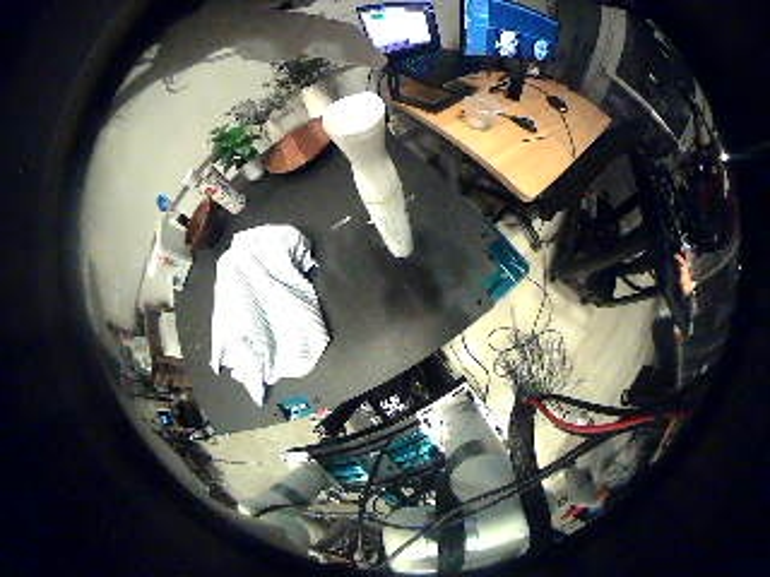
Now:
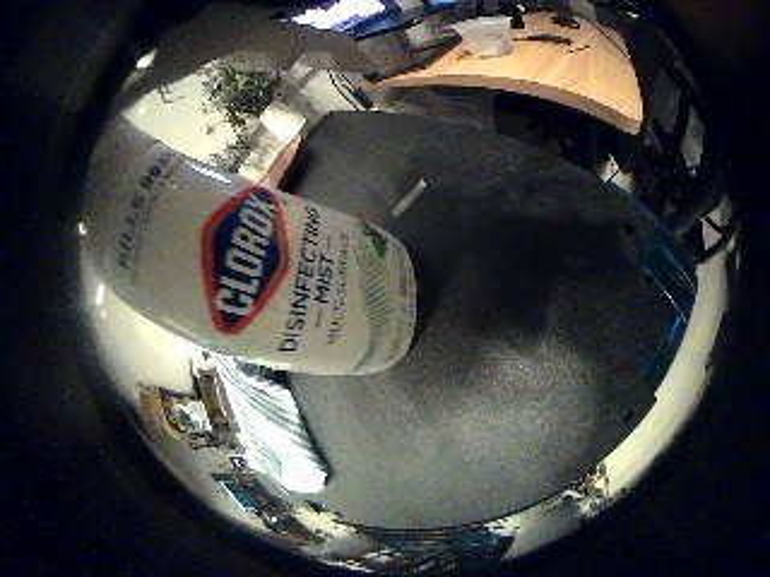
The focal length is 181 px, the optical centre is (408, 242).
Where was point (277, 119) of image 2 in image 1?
[315, 96]
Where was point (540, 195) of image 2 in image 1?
[455, 215]
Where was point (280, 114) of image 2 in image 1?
[319, 94]
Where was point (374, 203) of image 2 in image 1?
hidden
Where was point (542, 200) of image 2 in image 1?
[455, 217]
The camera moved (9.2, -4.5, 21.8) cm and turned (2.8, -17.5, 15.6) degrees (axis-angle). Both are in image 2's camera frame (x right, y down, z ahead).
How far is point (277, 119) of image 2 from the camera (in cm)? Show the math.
Same point in image 1: (315, 96)
Lens distortion: too large to triangulate
Depth by eye ≈ 37.3 cm
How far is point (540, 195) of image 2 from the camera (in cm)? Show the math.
Same point in image 1: (455, 215)
Lens distortion: too large to triangulate
Depth by eye ≈ 11.1 cm
